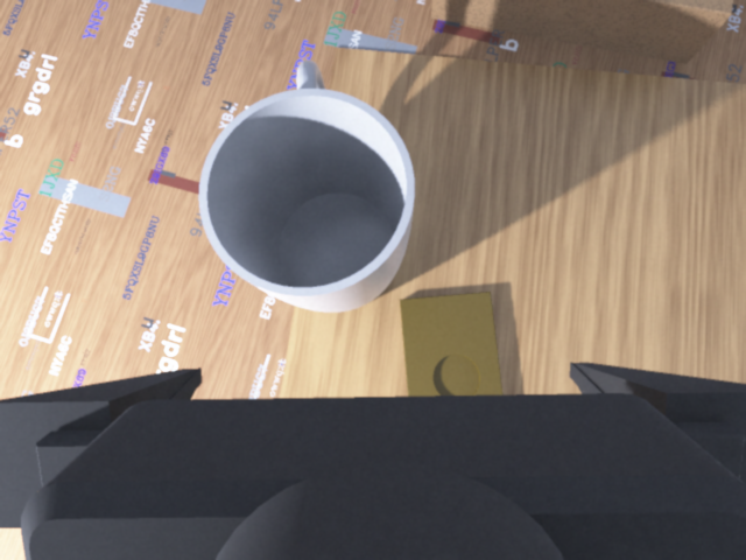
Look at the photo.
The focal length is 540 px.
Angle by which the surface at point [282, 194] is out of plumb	6 deg
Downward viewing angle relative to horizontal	79 deg
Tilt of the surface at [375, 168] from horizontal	87 deg
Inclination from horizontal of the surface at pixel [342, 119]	89 deg
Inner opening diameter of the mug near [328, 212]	9.0 cm
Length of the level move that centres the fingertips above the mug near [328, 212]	9.0 cm
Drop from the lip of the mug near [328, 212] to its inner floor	11.5 cm
